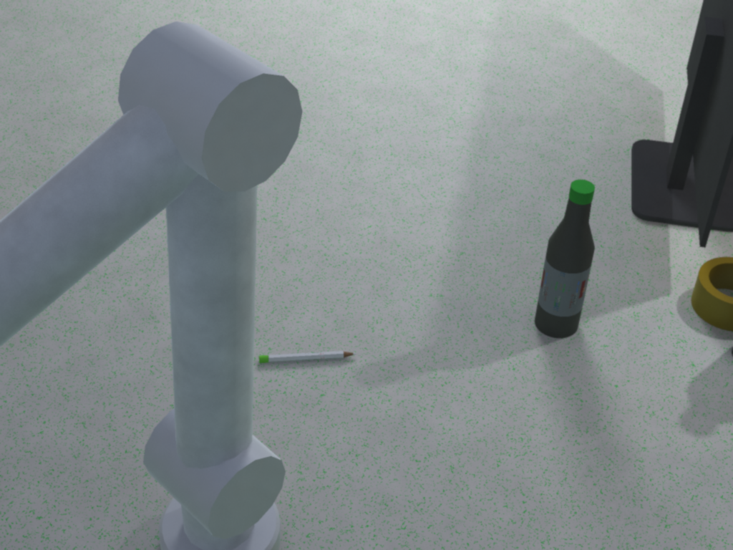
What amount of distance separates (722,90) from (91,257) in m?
0.99

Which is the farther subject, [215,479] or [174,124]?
[215,479]

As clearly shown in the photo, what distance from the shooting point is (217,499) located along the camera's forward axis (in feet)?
3.51

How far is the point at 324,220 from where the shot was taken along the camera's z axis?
166.7 cm

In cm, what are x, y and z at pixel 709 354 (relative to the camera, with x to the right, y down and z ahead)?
(45.9, 10.7, 147.0)

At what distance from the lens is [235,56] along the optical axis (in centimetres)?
84.2

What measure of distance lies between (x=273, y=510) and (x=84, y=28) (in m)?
1.23

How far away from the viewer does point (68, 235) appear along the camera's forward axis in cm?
85.6

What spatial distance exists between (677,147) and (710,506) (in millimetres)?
629

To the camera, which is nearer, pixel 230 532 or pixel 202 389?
pixel 202 389

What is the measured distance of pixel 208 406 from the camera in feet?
3.38

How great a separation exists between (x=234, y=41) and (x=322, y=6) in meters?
0.22

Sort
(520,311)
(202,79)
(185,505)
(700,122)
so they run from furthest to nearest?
(700,122), (520,311), (185,505), (202,79)

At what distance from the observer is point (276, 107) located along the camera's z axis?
853mm

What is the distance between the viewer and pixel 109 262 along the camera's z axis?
62.14 inches

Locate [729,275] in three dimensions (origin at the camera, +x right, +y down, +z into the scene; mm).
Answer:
(514, 1, 1558)

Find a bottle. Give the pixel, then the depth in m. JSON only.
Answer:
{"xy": [567, 266], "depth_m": 1.405}

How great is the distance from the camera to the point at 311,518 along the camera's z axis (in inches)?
49.12
